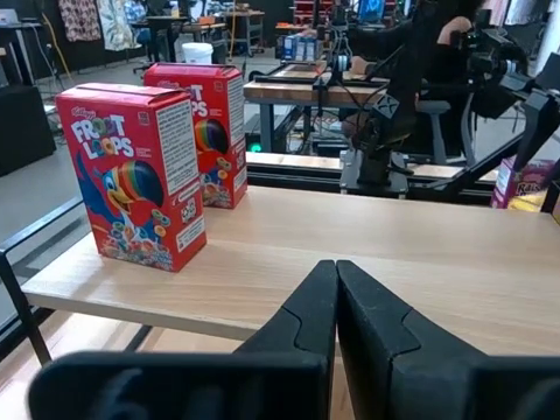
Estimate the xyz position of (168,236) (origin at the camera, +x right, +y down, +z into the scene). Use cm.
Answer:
(-7.7, 1.8, 26.8)

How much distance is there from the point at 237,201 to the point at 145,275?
121 millimetres

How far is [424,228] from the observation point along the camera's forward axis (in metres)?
0.326

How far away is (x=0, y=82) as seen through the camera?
3.639 m

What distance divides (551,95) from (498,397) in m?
0.476

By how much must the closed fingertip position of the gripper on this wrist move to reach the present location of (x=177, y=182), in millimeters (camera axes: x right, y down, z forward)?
(-86, -39, 151)

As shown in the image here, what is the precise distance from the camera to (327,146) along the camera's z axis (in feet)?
7.972

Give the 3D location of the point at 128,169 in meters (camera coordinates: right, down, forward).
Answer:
(-0.098, -0.026, 0.252)

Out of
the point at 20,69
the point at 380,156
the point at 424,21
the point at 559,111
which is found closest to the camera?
the point at 559,111

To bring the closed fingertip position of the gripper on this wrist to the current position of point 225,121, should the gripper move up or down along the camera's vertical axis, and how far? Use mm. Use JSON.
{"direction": "up", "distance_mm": 95}

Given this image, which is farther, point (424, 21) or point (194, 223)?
point (424, 21)

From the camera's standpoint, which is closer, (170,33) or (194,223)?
(194,223)

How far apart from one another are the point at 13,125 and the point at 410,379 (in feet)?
12.379

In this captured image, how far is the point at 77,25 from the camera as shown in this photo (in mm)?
4777

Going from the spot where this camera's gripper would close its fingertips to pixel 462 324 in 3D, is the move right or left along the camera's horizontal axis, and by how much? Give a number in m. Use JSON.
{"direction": "right", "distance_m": 0.096}

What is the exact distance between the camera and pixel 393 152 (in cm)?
75.4

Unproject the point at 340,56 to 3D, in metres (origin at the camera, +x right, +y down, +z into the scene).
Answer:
(0.265, -0.671, 1.643)

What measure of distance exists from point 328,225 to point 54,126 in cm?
415.2

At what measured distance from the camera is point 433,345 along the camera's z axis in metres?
0.059

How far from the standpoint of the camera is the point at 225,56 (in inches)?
202.21

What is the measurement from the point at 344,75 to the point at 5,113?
2.723 metres

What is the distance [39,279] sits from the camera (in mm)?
278

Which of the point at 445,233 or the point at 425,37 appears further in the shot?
the point at 425,37

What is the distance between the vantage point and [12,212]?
2526mm

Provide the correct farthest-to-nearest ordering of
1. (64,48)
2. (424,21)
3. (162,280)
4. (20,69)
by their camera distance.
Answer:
(64,48), (20,69), (424,21), (162,280)

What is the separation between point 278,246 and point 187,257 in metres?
0.071

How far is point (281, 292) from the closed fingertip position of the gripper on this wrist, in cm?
15.6
